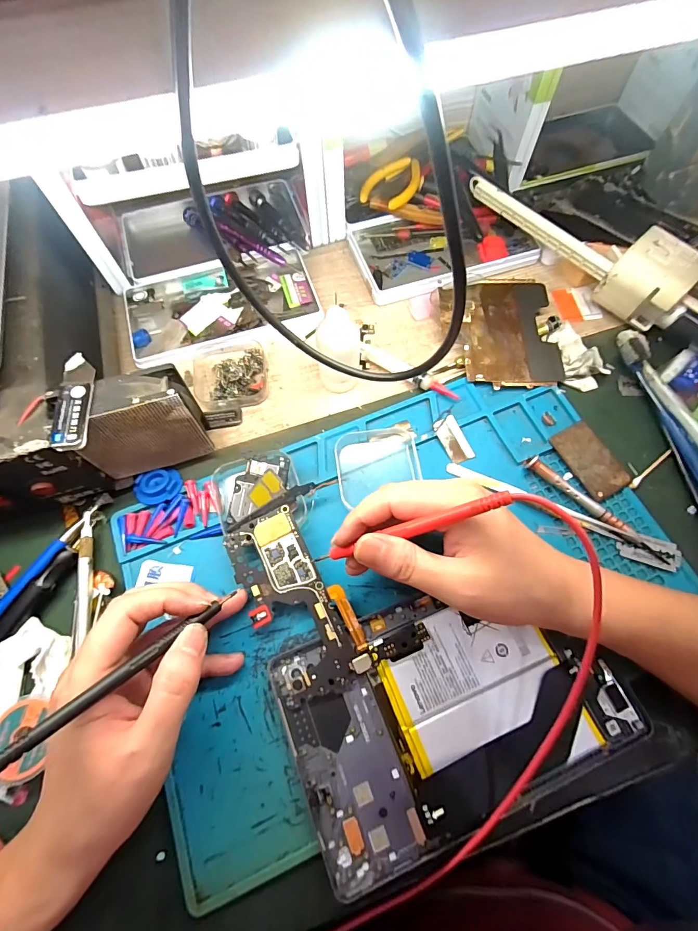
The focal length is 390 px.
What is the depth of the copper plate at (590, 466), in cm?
31.2
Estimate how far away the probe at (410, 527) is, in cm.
21.2
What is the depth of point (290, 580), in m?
0.265
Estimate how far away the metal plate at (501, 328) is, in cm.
35.6
